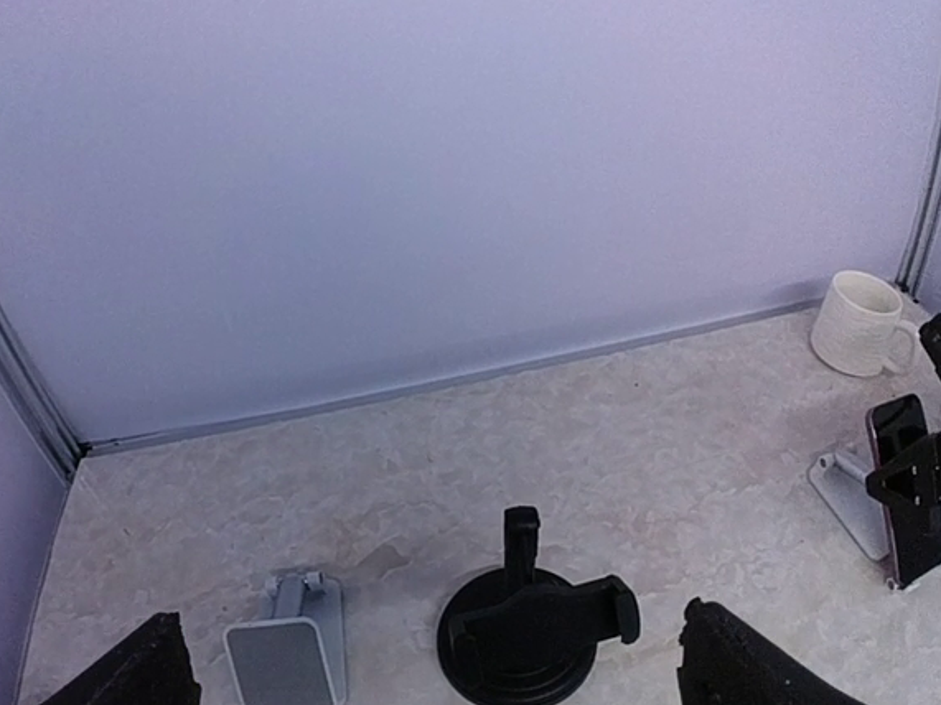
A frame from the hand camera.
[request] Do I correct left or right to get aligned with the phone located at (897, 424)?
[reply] right
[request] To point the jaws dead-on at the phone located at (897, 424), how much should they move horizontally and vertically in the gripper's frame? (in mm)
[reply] right 365mm; down 111mm
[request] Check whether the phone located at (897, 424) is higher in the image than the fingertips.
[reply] yes
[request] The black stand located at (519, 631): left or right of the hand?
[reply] right
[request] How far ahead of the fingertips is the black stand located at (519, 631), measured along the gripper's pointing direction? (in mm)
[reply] around 86mm
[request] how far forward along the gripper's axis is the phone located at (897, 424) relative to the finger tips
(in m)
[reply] around 0.228m
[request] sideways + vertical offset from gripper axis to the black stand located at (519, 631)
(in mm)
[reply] right 37mm; down 110mm
